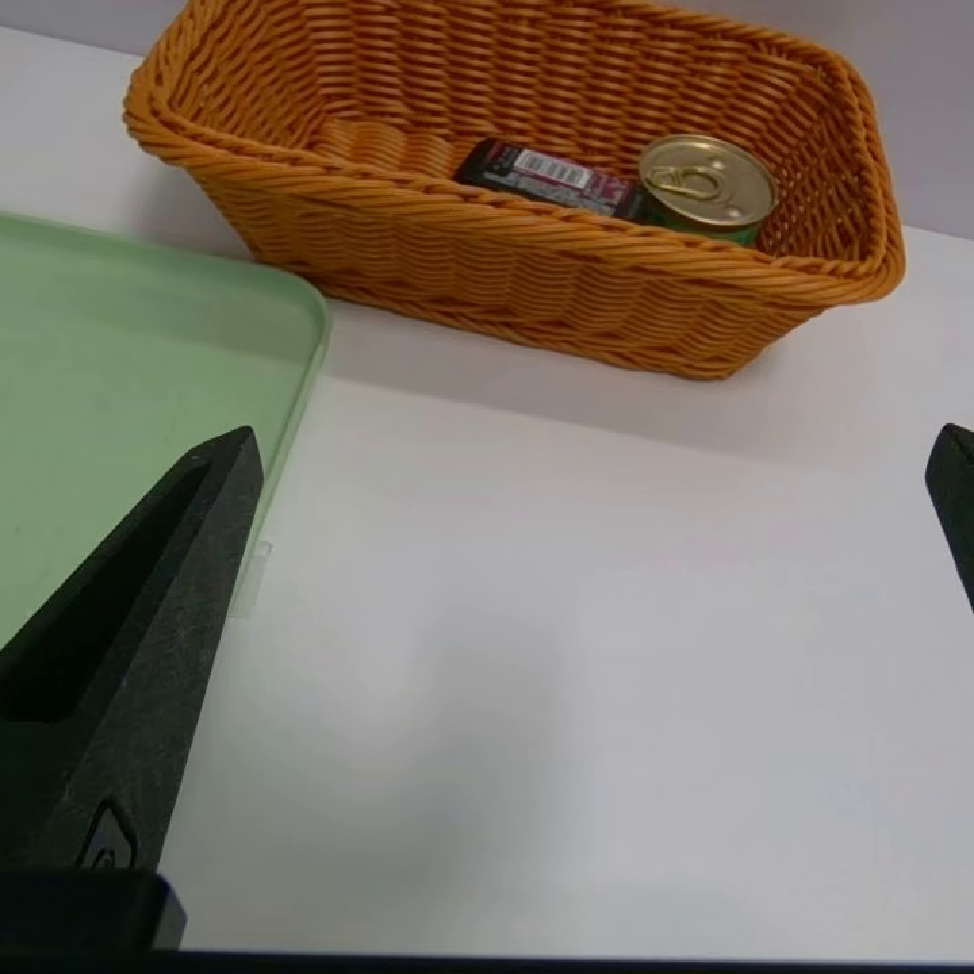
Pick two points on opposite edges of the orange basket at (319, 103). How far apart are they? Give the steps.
True span ≈ 29.3 cm
Edges: (132, 76), (901, 241)
Span in pixels = √((901 - 132)² + (241 - 76)²) = 787 px
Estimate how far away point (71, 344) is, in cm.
34.7
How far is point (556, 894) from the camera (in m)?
0.255
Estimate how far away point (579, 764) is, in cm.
28.0
